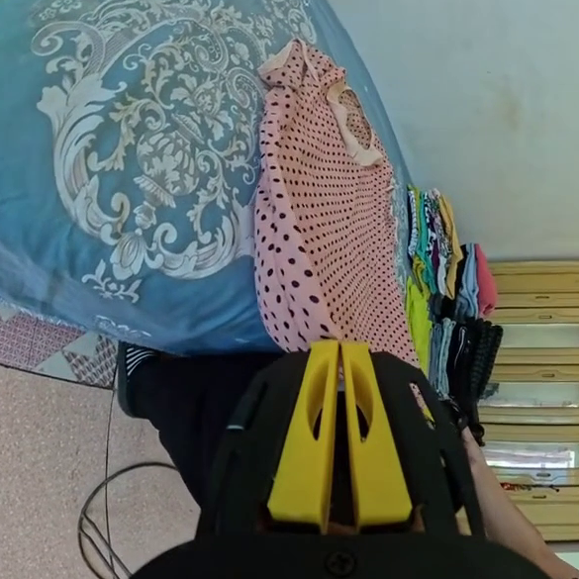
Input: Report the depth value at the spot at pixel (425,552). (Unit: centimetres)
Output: 3.3 cm
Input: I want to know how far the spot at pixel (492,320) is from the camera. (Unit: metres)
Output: 1.394 m
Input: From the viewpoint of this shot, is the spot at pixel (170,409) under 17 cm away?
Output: no
